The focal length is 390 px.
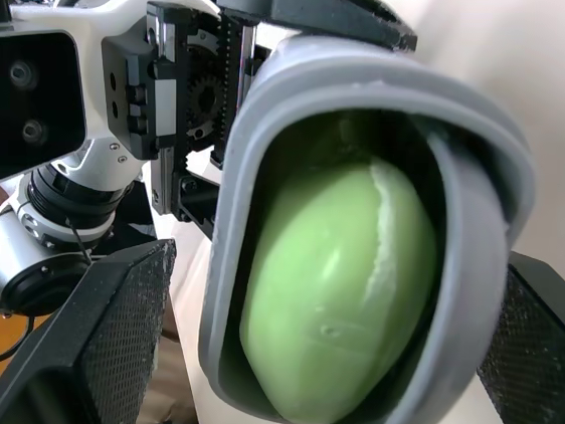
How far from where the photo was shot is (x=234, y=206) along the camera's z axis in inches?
2.38

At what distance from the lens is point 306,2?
8.9 cm

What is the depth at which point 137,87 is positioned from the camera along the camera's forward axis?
0.12 metres

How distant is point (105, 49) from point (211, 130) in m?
0.05

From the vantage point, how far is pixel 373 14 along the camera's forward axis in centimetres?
8.2

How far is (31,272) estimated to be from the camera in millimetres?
275

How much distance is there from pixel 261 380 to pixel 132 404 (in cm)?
2.5

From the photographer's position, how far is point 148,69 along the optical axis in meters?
0.12

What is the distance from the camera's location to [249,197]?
60 millimetres

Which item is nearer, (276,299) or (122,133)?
(276,299)

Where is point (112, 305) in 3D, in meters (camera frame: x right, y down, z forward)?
(-0.028, 0.015, 0.063)

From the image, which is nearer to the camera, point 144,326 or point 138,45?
point 144,326

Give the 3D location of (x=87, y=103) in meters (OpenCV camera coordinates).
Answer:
(-0.070, -0.039, 0.139)

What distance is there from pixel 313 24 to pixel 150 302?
0.232 ft

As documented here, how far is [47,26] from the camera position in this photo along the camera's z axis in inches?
4.74

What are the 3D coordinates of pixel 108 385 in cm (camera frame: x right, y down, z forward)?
(-2.8, 2.8, 6.1)

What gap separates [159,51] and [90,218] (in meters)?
0.18

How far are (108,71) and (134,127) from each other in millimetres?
22

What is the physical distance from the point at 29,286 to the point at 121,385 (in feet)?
0.86

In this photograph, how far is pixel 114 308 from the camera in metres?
0.06

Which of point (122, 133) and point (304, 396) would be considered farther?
point (122, 133)
